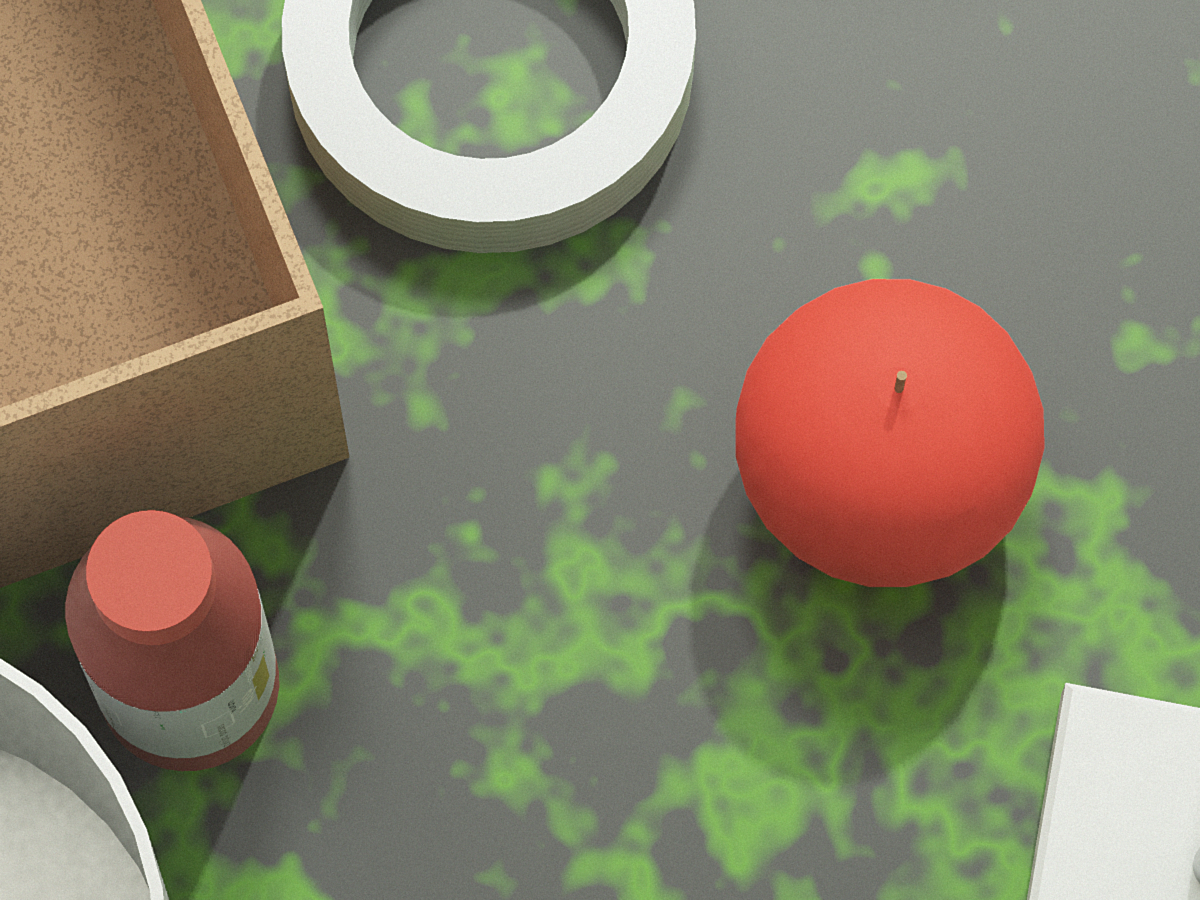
From where the picture was taken, the surface at (77, 78) is about 117 centimetres away.
From where the picture was taken, the bottle seen at (173, 640) is about 103 centimetres away.
From where the picture was taken, the surface at (300, 368) is about 106 centimetres away.
From where the picture was taken, the surface at (111, 86) is about 117 centimetres away.
From where the picture was taken, the surface at (607, 527) is about 114 centimetres away.
From where the picture was taken, the surface at (220, 572) is about 104 centimetres away.
The surface at (1128, 715) sits 110 centimetres from the camera.
